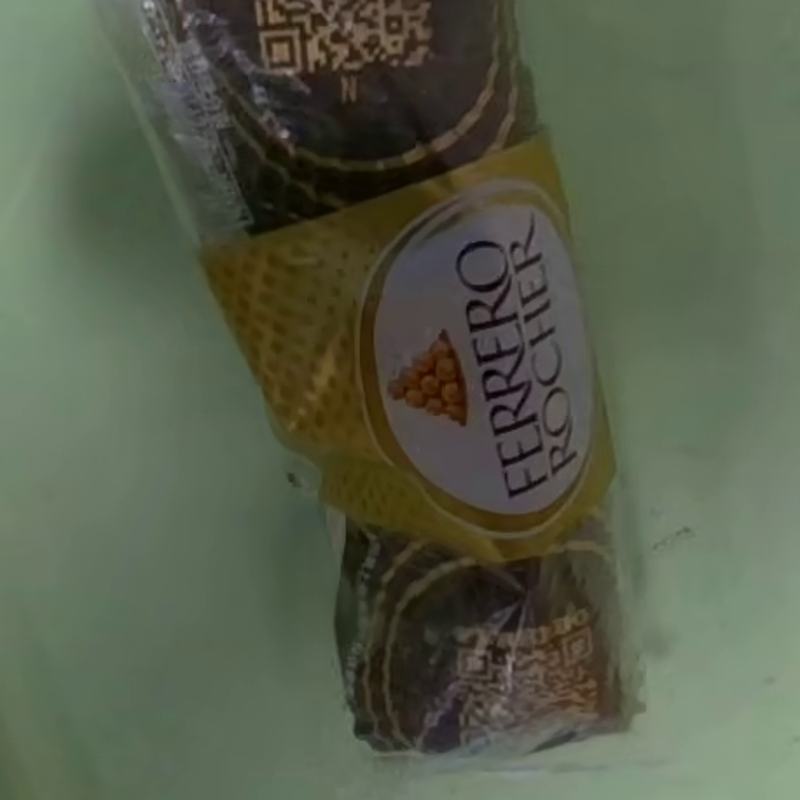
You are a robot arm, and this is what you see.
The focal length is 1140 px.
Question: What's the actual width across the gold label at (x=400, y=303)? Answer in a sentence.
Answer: The gold label at (x=400, y=303) is approximately 3.7 cm in width.

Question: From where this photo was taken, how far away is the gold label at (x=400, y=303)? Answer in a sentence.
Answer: From where the picture was taken, the gold label at (x=400, y=303) is about 11.9 cm away.

